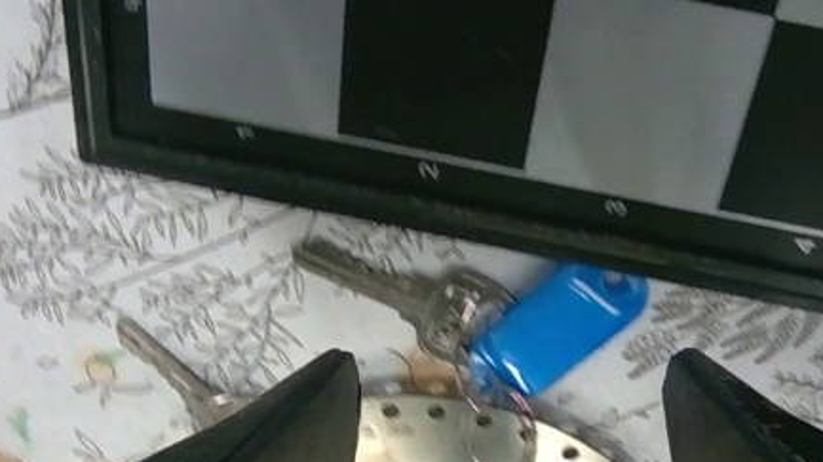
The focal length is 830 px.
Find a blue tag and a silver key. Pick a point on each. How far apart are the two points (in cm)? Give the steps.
Blue tag: pixel (576, 310), depth ~ 18.4 cm
Silver key: pixel (449, 305), depth ~ 19.2 cm
Gap across the image ~ 2.9 cm
Depth gap = 19.2 - 18.4 = 0.8 cm
Distance = sqrt(gap across the image**2 + depth gap**2) = sqrt(2.9**2 + 0.8**2) = 3.0 cm
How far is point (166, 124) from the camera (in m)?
0.16
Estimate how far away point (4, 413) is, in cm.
22.6
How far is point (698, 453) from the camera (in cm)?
12.5
